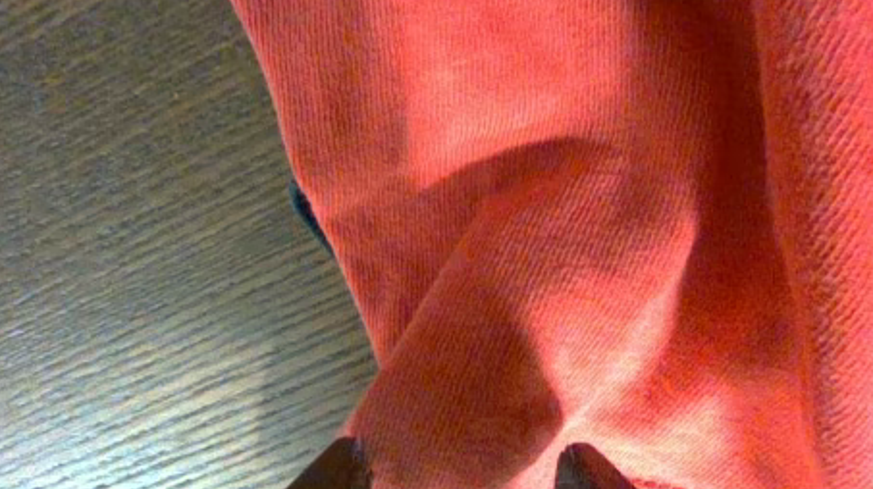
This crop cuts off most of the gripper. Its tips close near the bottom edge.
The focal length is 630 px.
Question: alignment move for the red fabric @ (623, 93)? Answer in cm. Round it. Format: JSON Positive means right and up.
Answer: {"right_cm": 2, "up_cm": 5}

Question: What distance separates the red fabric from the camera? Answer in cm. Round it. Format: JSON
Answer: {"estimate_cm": 9}

